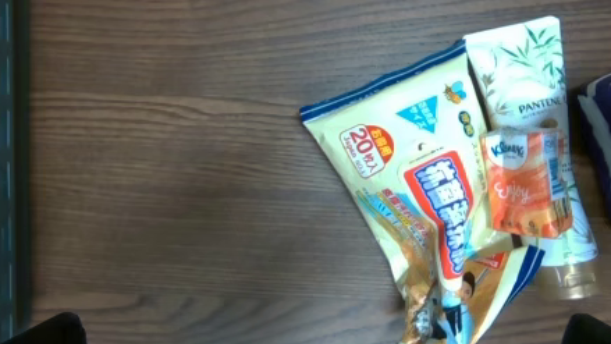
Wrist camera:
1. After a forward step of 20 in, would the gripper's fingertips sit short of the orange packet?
nope
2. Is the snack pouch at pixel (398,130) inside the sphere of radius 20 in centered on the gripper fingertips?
yep
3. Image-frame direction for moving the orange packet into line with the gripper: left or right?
left
